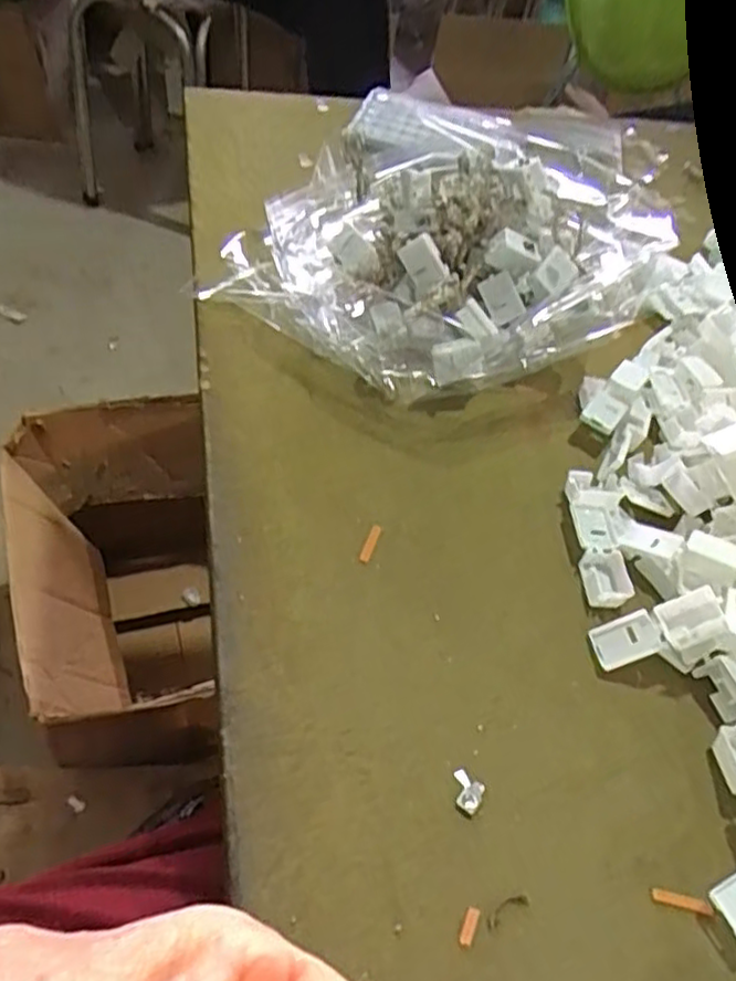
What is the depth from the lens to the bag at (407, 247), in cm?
45.1
